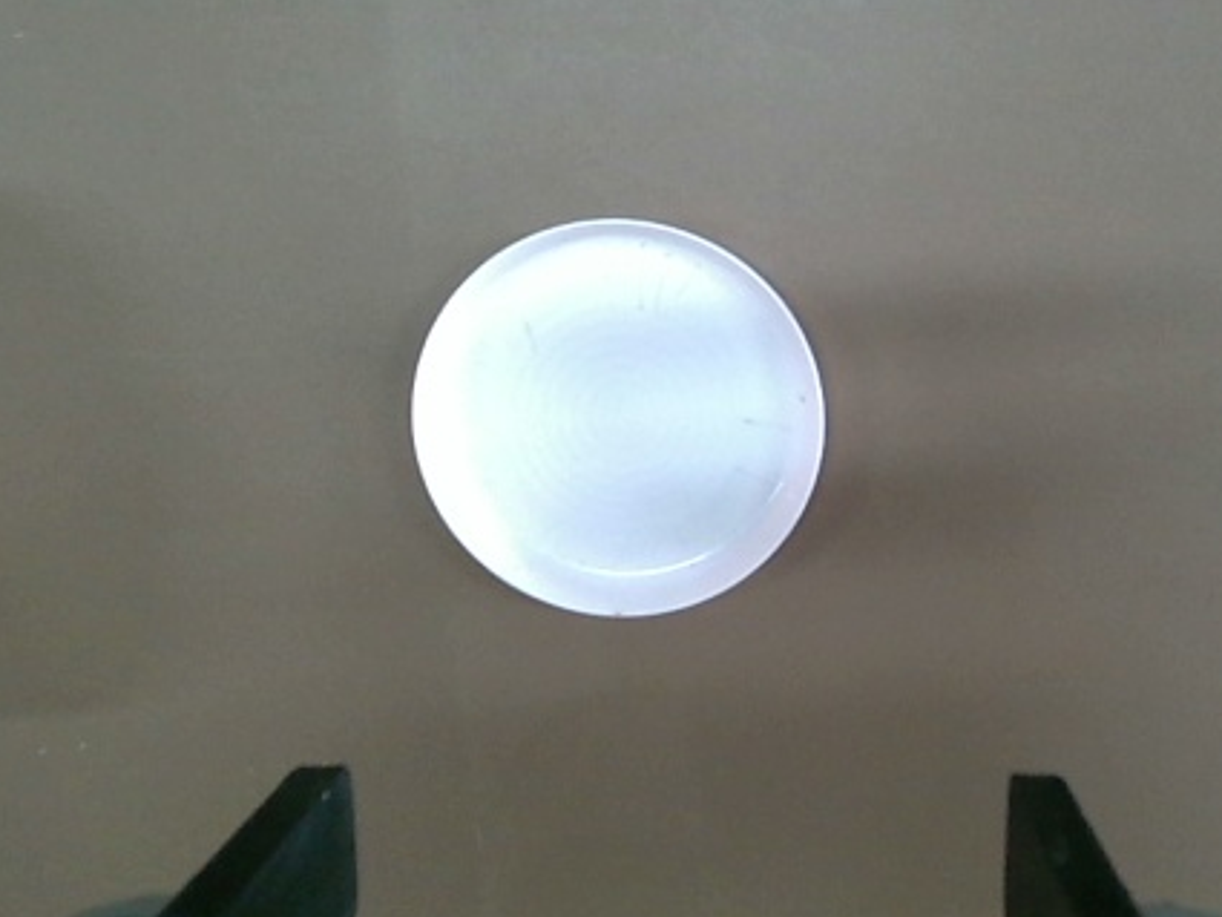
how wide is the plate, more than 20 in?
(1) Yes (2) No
(2) No
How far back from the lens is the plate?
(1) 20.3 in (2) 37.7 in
(1) 20.3 in
